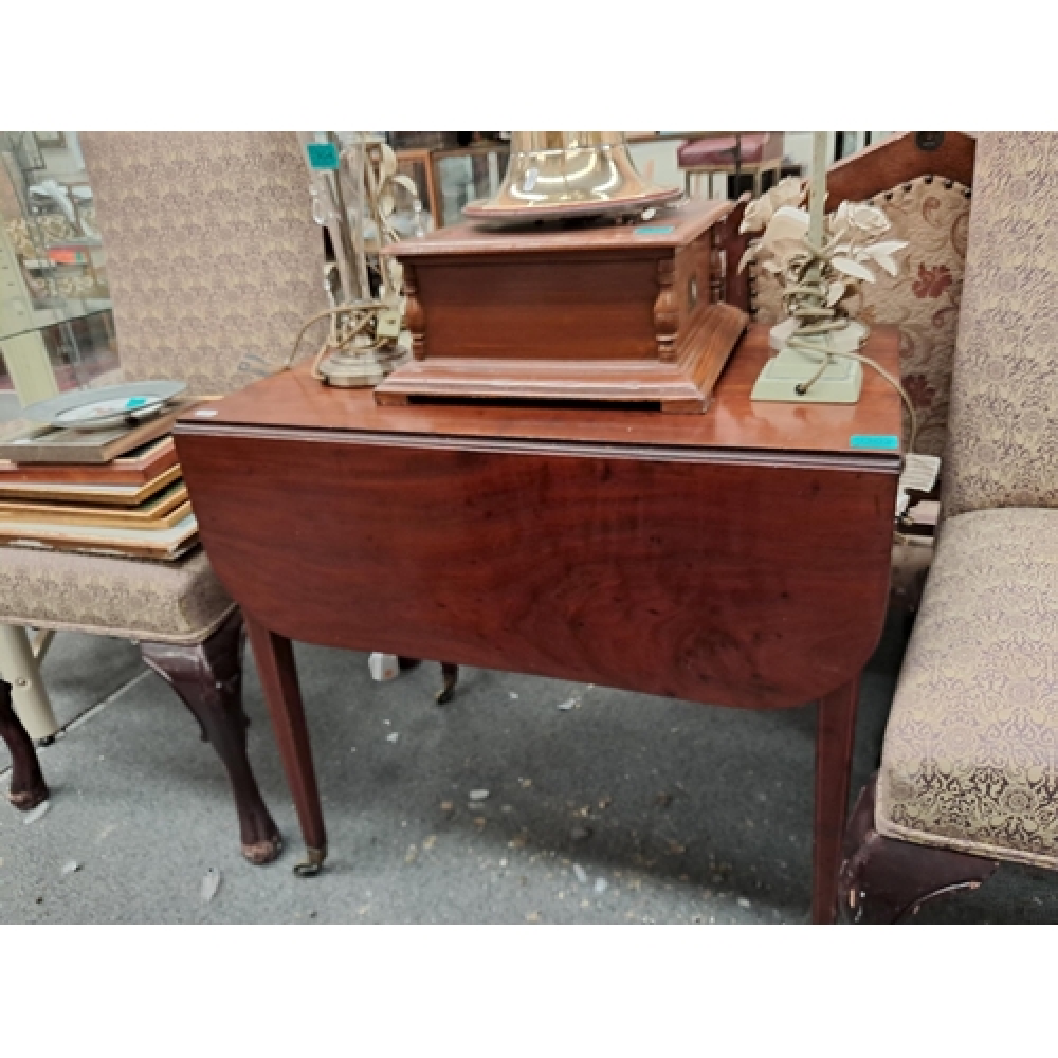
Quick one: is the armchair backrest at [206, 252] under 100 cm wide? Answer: Yep.
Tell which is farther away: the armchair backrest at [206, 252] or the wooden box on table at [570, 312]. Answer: The armchair backrest.
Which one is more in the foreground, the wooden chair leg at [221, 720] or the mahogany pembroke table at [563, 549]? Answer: The mahogany pembroke table.
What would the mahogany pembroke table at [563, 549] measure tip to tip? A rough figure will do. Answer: ~75 cm.
